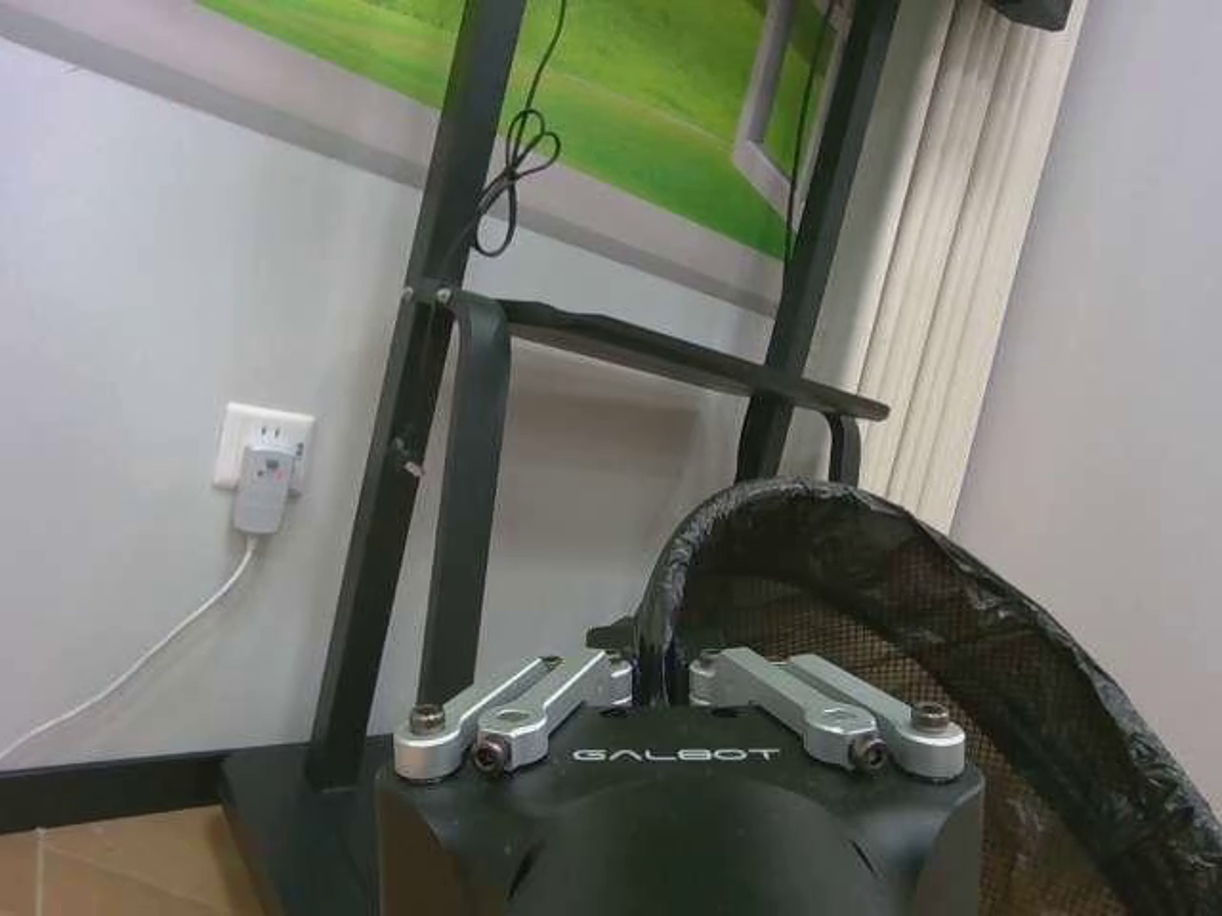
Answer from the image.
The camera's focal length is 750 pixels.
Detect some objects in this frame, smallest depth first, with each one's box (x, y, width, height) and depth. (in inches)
1. black metal stand: [221, 0, 676, 916], 26.9 in
2. white power adapter: [233, 445, 63, 89], 28.9 in
3. white wall outlet: [214, 403, 101, 91], 29.1 in
4. black cable: [441, 0, 126, 273], 33.4 in
5. beige vertical blind: [808, 0, 278, 529], 42.5 in

